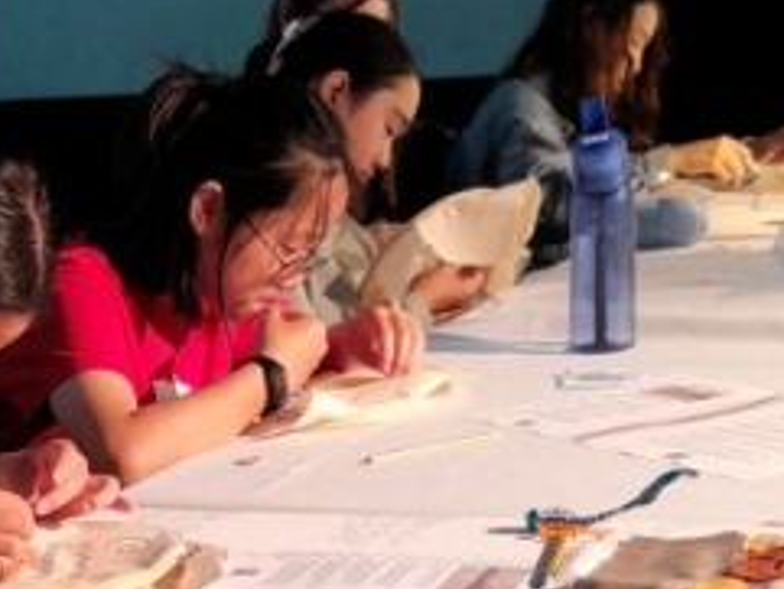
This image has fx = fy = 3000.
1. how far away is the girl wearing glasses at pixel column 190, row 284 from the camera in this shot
3.27 m
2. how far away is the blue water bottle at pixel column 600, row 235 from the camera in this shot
3.42 m
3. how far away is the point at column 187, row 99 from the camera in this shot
3.27 m
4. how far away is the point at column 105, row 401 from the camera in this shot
3.06 m
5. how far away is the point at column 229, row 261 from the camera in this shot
3.23 m
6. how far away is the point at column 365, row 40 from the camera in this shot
3.91 m
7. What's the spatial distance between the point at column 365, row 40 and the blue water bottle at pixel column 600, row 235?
0.64 m
